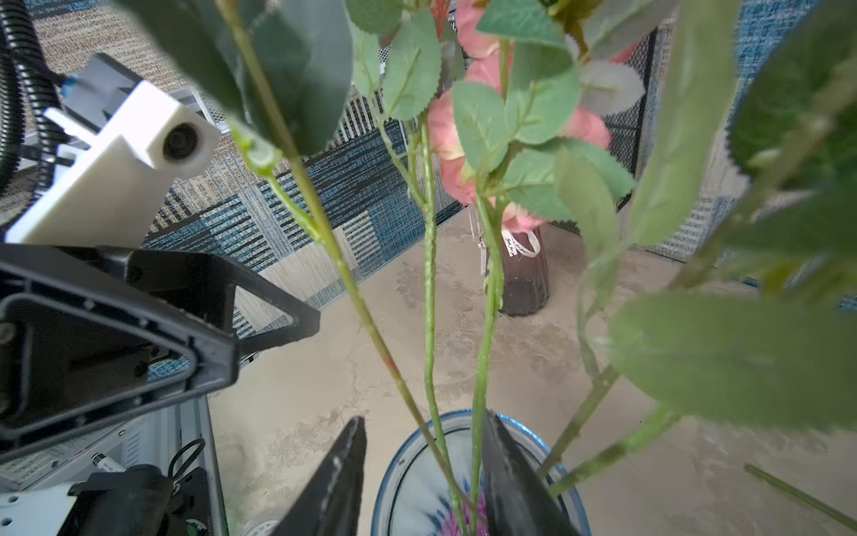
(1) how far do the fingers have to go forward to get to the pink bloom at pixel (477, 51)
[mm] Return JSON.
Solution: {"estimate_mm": 101}
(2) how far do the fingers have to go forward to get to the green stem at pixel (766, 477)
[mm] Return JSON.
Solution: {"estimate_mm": 104}
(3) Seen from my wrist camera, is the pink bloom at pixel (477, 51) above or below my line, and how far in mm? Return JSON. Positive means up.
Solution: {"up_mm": 107}
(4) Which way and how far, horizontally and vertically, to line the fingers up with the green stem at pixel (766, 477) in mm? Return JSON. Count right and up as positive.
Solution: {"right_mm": 326, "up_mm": -208}
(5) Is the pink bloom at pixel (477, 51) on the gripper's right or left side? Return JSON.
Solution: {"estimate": "right"}
